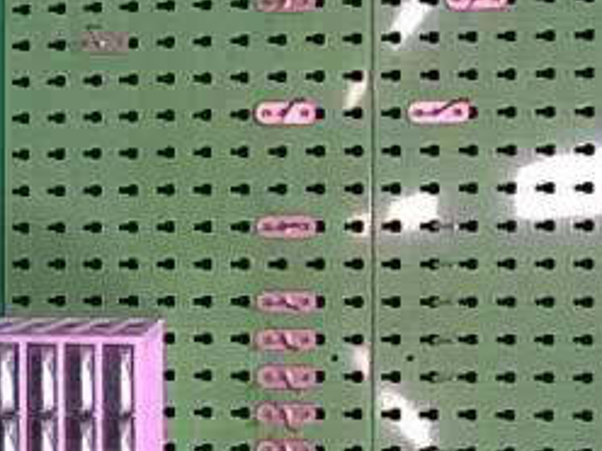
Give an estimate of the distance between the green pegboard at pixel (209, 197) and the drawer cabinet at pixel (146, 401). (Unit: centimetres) 27.2 centimetres
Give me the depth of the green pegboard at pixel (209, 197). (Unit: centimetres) 69.1 centimetres
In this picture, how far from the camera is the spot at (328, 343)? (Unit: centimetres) 70.4 centimetres
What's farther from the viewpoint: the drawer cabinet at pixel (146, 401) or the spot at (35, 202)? The spot at (35, 202)
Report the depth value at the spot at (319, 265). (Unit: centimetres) 73.2 centimetres
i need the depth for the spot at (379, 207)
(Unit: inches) 28.3 inches
